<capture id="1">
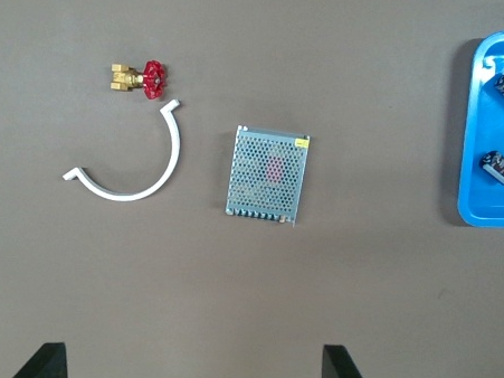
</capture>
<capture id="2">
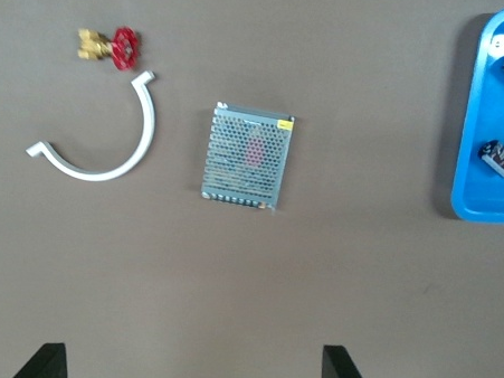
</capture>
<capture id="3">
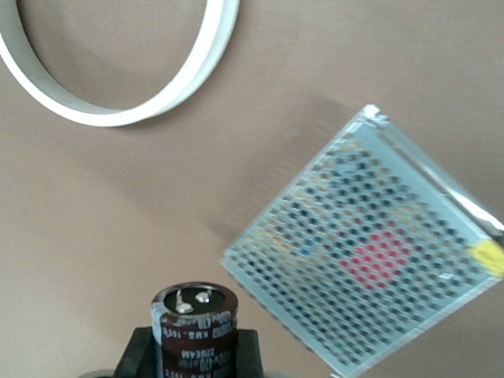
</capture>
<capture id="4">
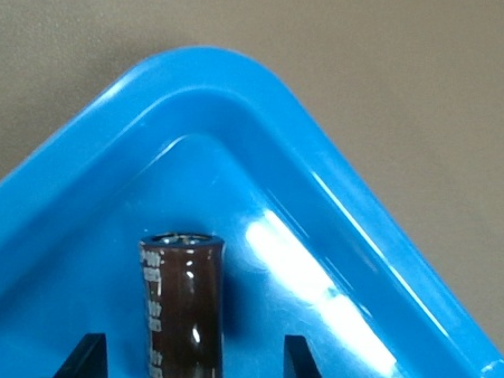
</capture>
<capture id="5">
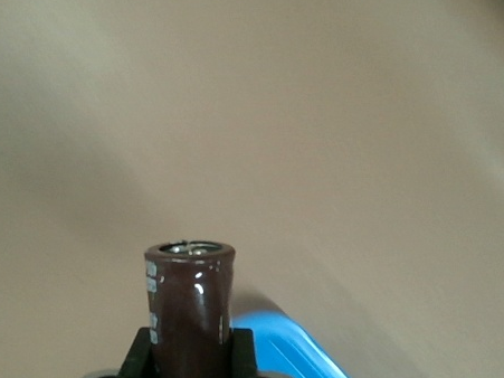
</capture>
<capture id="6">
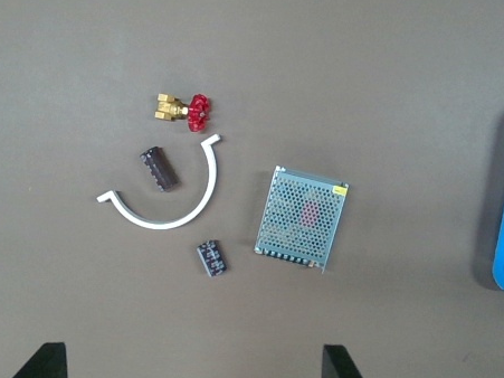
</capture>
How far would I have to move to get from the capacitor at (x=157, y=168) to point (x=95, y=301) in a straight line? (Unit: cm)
Approx. 23.7cm

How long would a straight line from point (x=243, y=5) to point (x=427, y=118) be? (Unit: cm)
Approx. 30.2cm

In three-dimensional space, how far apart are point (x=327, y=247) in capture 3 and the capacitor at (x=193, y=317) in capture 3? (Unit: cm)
Approx. 11.5cm

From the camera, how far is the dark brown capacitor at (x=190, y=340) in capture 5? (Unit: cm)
Approx. 13.2cm

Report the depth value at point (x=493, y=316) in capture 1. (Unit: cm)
Approx. 69.1cm

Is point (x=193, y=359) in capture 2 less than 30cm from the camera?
No

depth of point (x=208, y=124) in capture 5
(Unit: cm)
Approx. 32.3cm

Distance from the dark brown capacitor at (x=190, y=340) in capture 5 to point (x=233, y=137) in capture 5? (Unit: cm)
Approx. 21.0cm

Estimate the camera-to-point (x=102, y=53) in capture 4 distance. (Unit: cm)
Approx. 15.6cm

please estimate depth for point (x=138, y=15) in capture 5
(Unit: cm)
Approx. 32.2cm

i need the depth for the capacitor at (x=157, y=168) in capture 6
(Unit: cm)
Approx. 60.7cm

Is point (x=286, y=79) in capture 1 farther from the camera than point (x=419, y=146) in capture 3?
Yes

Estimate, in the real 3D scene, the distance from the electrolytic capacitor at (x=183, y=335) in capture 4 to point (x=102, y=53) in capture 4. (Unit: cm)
Approx. 10.3cm

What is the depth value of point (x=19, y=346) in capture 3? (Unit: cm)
Approx. 37.1cm

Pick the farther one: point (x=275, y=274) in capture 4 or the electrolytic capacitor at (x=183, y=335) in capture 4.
Point (x=275, y=274) in capture 4

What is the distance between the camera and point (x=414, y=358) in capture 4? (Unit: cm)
Approx. 17.9cm

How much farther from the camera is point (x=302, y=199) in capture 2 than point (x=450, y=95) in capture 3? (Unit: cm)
38.2cm

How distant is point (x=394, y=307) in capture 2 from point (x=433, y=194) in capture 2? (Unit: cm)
Approx. 17.7cm

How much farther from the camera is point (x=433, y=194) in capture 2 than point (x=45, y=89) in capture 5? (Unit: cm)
30.2cm

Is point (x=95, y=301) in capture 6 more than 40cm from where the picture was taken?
Yes

